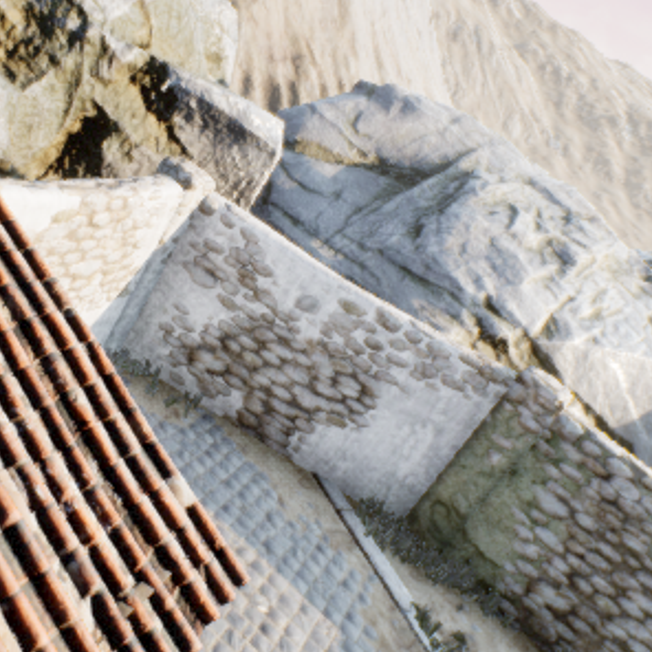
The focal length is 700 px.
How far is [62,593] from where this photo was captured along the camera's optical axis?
111 inches

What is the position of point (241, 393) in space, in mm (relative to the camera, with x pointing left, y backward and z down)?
(1409, -11211, 1041)

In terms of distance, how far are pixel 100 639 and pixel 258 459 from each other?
811cm

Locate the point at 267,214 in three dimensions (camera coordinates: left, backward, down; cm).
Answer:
(110, -1248, -201)

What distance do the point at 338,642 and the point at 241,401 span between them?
3.84m

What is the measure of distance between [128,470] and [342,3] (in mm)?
36360

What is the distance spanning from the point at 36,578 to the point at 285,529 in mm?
7359

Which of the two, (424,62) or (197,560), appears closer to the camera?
(197,560)

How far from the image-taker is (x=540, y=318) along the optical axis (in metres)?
12.2

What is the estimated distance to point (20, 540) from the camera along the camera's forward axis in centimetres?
280

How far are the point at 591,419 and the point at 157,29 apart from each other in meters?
9.96

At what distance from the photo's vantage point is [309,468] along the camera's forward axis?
11.5 meters

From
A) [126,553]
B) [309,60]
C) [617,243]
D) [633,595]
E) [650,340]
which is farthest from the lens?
[309,60]

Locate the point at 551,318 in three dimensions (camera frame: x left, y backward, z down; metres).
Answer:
(-3.60, -12.51, -0.18)

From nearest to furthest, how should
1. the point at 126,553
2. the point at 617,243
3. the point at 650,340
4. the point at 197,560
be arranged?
the point at 126,553, the point at 197,560, the point at 650,340, the point at 617,243

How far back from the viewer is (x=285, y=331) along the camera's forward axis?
10.8 metres

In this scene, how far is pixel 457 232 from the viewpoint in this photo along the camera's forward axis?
12999mm

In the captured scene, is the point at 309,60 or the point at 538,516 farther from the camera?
the point at 309,60

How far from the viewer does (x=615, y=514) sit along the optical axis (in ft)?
35.0

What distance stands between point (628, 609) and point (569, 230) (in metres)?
7.19

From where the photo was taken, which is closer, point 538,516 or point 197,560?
point 197,560

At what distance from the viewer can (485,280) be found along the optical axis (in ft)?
40.8

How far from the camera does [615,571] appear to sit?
35.4ft
